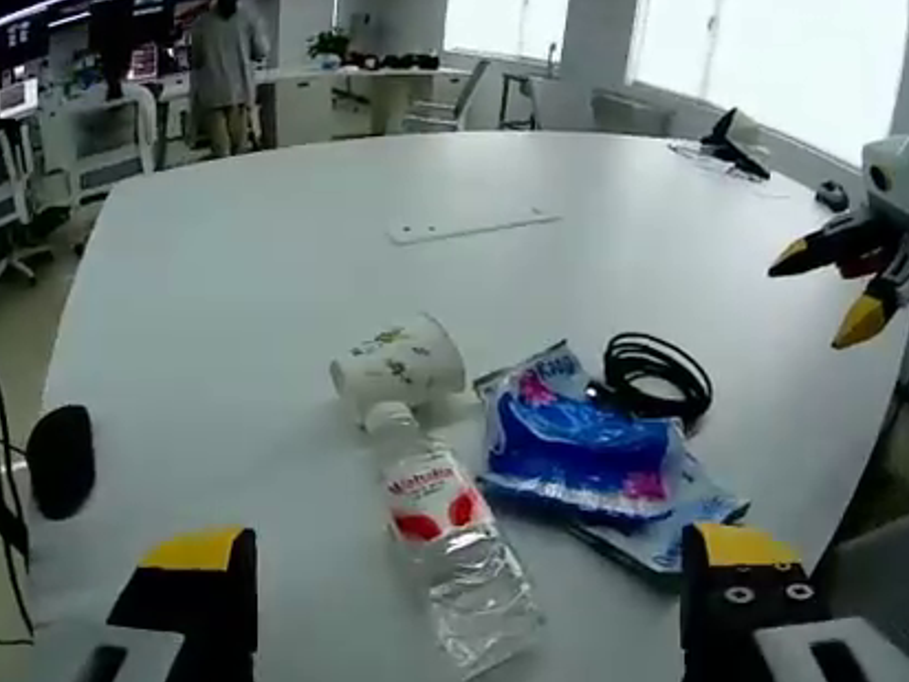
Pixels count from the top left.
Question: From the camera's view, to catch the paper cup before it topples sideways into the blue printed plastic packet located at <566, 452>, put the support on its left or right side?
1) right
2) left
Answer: 1)

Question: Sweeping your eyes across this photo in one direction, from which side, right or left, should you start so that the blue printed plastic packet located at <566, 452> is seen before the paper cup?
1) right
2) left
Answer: 1)

